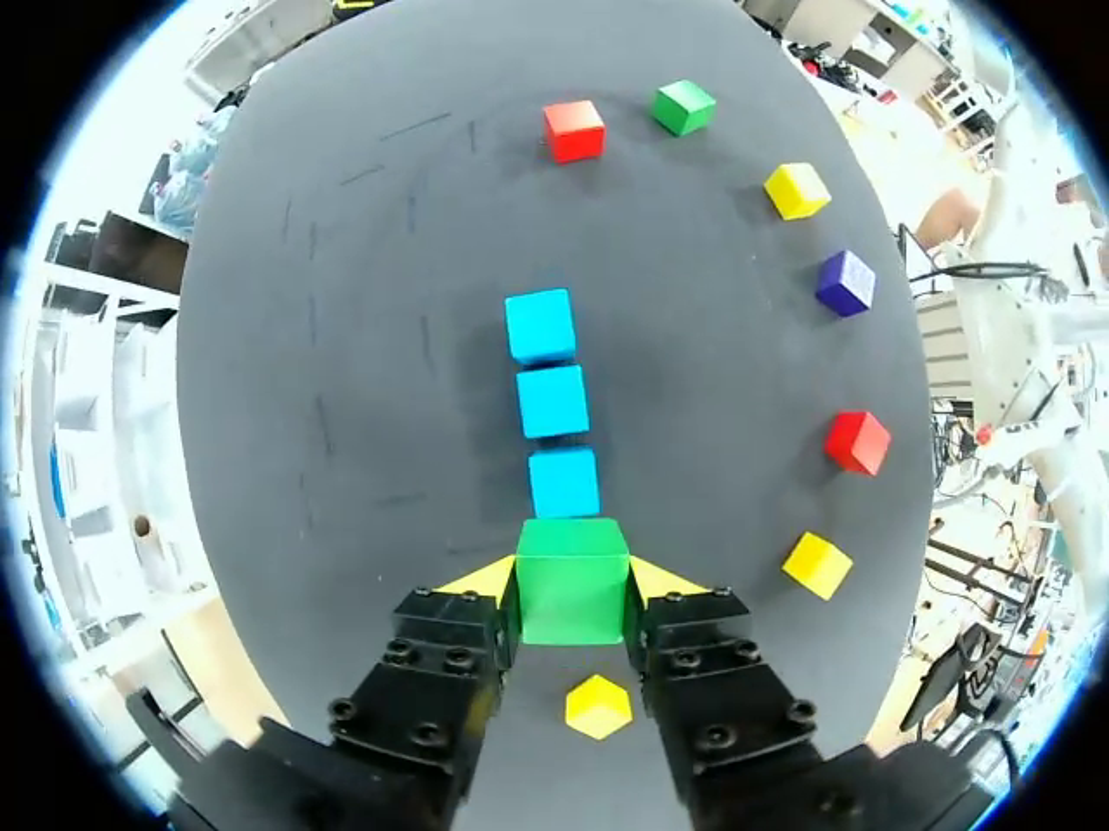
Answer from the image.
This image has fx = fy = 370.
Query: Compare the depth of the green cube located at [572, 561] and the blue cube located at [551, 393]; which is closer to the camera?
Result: The green cube
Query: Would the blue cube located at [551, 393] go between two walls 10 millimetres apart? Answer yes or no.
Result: No
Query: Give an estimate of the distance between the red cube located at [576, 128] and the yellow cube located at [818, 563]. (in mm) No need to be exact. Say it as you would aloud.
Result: Two hundred ninety-six millimetres
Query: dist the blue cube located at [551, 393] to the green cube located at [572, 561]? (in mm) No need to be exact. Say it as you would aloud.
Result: Ninety millimetres
